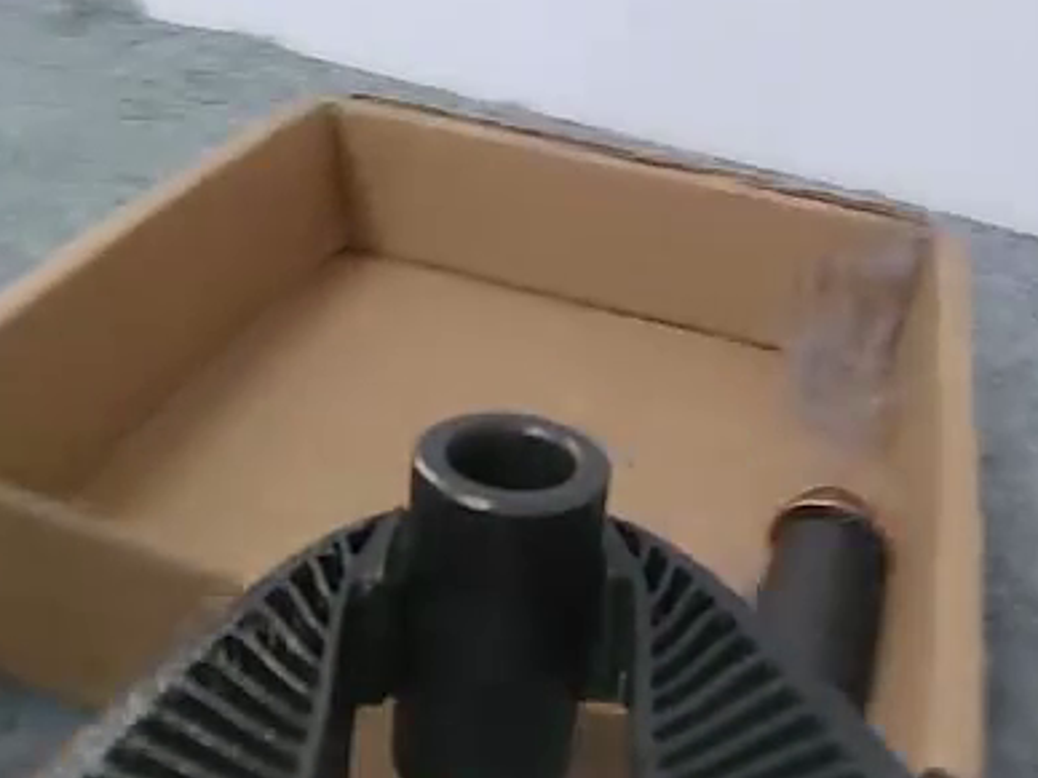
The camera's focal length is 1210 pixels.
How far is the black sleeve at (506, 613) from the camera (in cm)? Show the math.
True size ≈ 2.1 cm
Edges: (393, 611), (604, 616)
Size in pixels = √((604 - 393)² + (616 - 611)²) = 211 px
Depth = focal length × true size / size in pixels = 1210 × 2.1 / 211 = 12.0 cm
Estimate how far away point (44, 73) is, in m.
0.441
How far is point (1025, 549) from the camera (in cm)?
26.6
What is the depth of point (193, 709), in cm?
9.3
